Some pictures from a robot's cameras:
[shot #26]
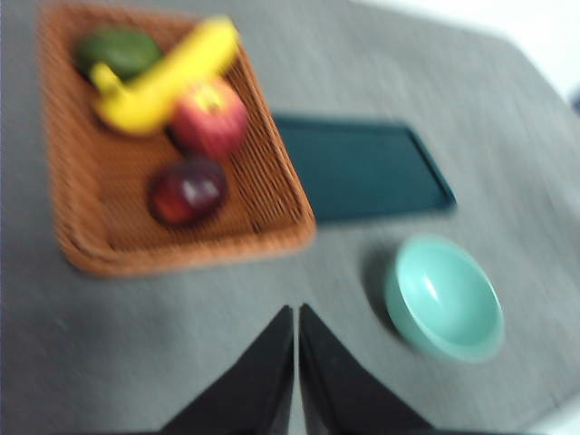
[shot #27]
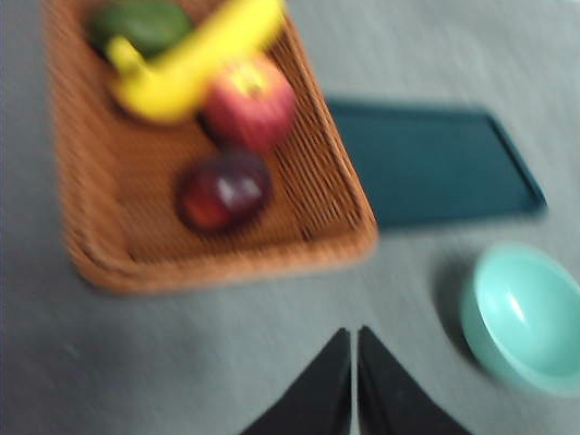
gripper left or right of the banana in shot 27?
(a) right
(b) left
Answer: a
